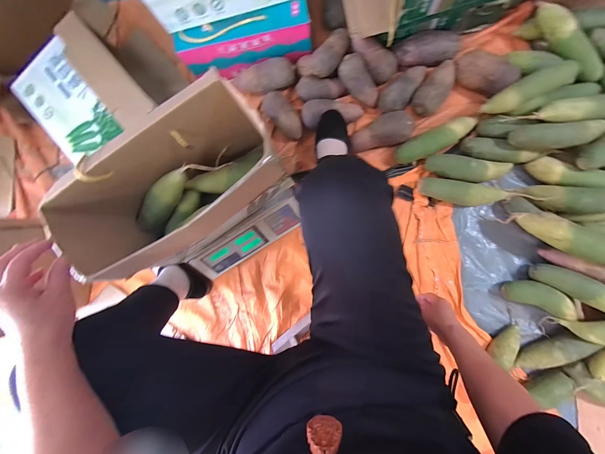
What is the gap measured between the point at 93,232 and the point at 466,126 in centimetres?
83.3

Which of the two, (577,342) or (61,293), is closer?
(61,293)

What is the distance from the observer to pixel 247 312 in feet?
2.432

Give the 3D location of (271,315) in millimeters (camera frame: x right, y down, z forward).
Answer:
(-88, 254, 729)

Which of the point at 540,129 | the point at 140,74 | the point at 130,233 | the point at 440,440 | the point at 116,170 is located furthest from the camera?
the point at 140,74

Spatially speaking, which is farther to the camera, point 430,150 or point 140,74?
point 140,74

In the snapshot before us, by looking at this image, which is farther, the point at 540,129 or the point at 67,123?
the point at 67,123

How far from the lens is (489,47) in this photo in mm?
689

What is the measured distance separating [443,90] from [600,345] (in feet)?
2.285

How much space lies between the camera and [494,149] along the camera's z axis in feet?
2.077

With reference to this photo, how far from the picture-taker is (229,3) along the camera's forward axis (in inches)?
23.22

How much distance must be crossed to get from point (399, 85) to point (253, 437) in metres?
0.756

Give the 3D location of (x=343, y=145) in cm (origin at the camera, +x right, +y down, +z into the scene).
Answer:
(10.3, -20.6, 64.5)

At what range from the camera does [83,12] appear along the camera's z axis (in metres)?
0.789

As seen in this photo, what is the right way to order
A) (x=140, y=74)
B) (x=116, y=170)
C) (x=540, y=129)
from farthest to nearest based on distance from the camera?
(x=140, y=74)
(x=540, y=129)
(x=116, y=170)

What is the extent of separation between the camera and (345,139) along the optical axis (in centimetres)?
68.2

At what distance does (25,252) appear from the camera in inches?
12.27

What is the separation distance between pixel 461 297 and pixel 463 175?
0.311 m

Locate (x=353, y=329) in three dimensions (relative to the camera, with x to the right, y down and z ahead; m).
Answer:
(0.069, 0.138, 0.344)

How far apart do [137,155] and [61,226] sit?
15.5cm

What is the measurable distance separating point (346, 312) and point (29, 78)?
99.4 centimetres

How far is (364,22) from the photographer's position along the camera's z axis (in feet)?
1.932

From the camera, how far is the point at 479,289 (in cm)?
67.9
